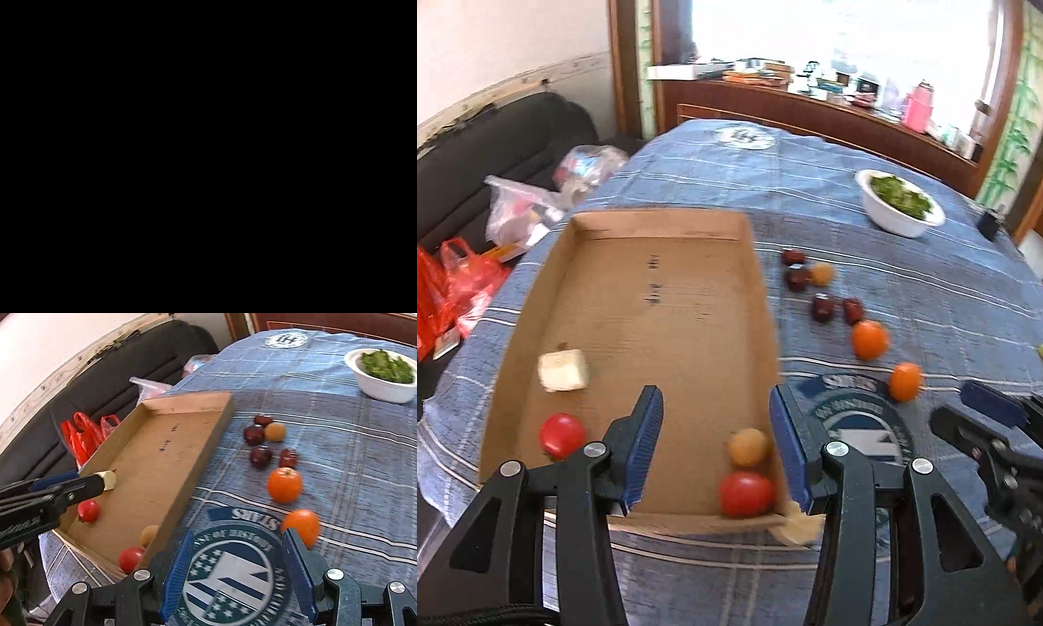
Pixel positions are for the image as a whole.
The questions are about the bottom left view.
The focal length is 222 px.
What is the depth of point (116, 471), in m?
0.327
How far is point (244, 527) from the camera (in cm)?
21.4
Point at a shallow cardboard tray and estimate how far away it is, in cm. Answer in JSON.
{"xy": [158, 458], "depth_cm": 31.9}
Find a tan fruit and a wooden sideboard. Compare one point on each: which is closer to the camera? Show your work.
Tan fruit: pixel (274, 432), depth ≈ 27.2 cm
Wooden sideboard: pixel (356, 317), depth ≈ 56.5 cm
Compare the depths: 27.2 < 56.5
Closer to the camera: tan fruit
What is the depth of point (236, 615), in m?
0.158
